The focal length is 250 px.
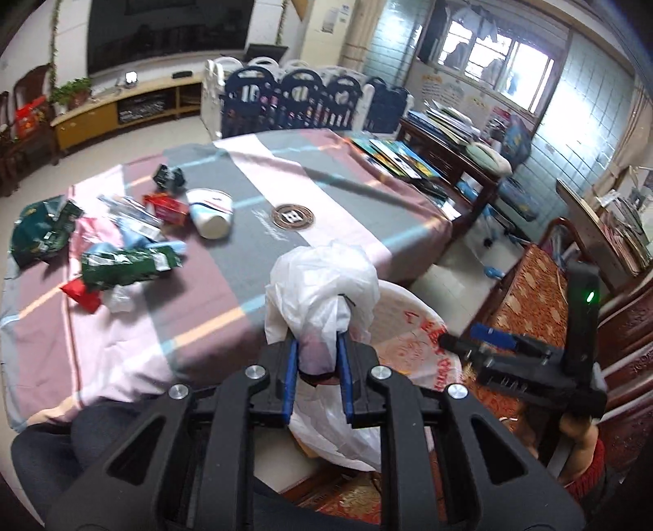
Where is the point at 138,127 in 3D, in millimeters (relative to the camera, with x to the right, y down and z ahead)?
(-1606, -1222, 1603)

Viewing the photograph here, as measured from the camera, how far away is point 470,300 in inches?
41.90

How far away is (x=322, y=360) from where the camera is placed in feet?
0.331

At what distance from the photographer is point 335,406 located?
0.461 feet

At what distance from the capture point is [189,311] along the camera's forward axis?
0.976 feet

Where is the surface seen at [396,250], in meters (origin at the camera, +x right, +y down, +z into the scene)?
(0.156, -0.024, 0.464)

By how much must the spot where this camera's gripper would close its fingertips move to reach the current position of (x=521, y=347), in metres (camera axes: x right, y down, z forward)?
(0.201, 0.048, 0.041)

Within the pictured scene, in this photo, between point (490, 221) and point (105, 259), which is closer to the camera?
point (105, 259)

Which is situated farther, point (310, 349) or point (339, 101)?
point (339, 101)

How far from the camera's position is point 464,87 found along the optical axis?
92.15 inches

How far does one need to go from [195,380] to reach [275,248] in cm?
23.6

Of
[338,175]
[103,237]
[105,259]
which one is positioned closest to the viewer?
[105,259]

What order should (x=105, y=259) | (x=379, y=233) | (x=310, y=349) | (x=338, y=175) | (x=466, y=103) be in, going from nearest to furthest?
(x=310, y=349), (x=105, y=259), (x=379, y=233), (x=338, y=175), (x=466, y=103)

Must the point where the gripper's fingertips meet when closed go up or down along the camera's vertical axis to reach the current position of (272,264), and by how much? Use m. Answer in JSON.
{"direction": "up", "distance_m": 0.031}

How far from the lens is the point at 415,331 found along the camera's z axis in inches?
15.17

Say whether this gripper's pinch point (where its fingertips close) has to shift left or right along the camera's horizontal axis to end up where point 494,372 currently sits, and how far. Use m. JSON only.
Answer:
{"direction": "right", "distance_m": 0.116}

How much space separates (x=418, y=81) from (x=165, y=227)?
13.096 ft

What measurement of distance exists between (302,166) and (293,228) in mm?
195

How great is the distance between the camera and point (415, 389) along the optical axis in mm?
67

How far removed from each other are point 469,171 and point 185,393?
1107 millimetres

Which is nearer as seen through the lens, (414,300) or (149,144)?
(414,300)

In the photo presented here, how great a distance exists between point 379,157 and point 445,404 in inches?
28.31

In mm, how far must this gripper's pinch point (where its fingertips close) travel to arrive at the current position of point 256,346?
217

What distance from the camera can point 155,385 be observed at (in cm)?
23.3

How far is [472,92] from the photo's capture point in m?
2.290

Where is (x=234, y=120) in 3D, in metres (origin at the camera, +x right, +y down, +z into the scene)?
(-0.527, -0.918, 1.374)

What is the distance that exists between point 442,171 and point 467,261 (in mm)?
595
